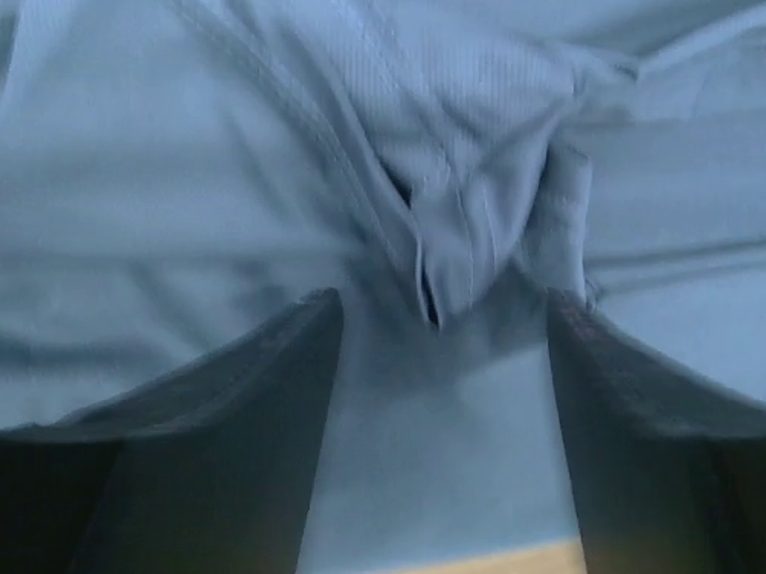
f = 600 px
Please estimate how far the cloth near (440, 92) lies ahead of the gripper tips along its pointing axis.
Approx. 2.2 inches
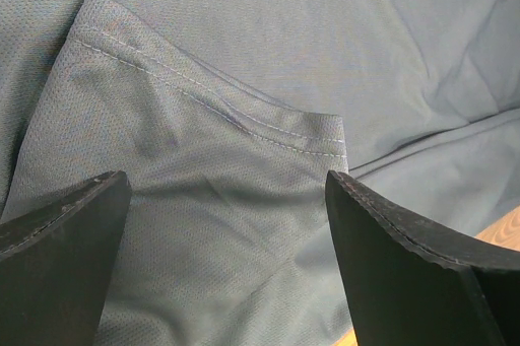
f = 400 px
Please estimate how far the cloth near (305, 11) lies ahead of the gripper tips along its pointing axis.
Approx. 4.0 inches
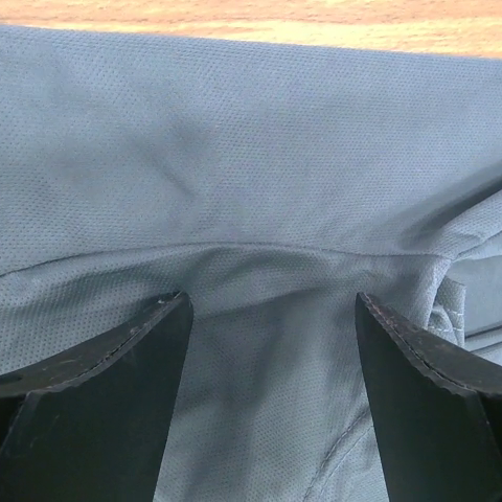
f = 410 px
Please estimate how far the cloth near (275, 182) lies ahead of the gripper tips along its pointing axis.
Approx. 1.6 inches
